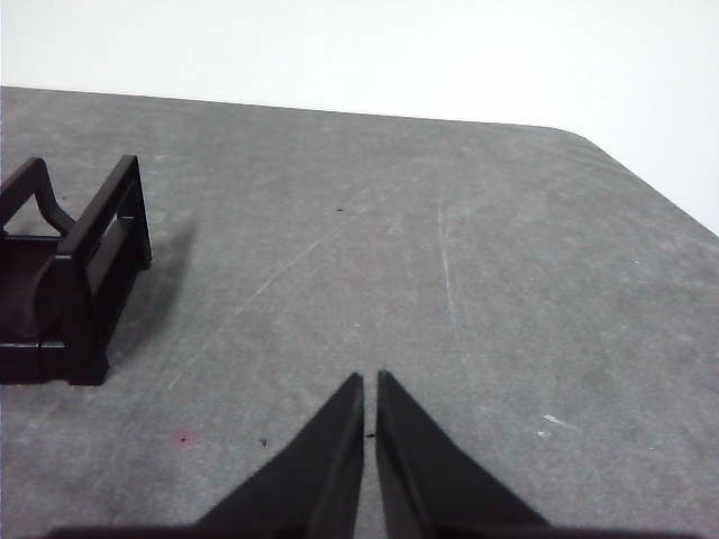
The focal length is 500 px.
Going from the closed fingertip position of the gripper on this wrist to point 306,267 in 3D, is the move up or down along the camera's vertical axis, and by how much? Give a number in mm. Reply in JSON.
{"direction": "up", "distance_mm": 30}

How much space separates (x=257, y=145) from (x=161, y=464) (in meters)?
0.400

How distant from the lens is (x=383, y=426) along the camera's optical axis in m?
0.101

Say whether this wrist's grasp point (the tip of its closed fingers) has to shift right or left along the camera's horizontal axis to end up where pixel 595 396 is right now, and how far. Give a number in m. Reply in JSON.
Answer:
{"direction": "right", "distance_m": 0.131}

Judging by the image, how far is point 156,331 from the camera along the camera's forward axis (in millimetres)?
297

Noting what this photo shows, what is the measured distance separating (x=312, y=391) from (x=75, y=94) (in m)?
0.553

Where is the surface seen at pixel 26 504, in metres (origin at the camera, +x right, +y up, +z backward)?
(-0.138, -0.096, -0.204)

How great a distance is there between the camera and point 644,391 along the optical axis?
0.305m

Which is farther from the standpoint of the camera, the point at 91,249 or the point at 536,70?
the point at 536,70

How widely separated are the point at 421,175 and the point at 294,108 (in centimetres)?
24.1

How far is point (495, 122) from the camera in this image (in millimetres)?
741

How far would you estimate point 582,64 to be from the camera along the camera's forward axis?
2.307ft

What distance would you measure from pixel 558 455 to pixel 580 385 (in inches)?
2.30

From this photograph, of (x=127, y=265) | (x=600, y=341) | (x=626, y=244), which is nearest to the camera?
(x=127, y=265)

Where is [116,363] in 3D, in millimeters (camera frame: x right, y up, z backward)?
(-135, -51, -273)

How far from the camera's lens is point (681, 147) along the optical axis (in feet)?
2.518

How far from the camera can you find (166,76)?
64.8cm

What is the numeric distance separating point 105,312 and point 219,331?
0.063 meters

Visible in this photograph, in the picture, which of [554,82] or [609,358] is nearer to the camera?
[609,358]

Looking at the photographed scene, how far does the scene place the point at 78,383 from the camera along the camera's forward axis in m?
0.257

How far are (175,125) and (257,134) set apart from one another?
0.091m

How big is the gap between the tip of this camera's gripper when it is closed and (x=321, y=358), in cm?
17.5

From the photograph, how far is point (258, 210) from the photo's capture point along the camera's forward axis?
43.3 cm

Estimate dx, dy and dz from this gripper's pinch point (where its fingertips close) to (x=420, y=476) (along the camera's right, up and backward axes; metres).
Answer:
(0.007, -0.002, 0.047)

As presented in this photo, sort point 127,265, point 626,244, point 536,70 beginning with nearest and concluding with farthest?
1. point 127,265
2. point 626,244
3. point 536,70

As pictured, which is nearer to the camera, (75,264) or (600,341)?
(75,264)

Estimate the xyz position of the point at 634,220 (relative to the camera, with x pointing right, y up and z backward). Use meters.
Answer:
(0.267, 0.048, -0.512)
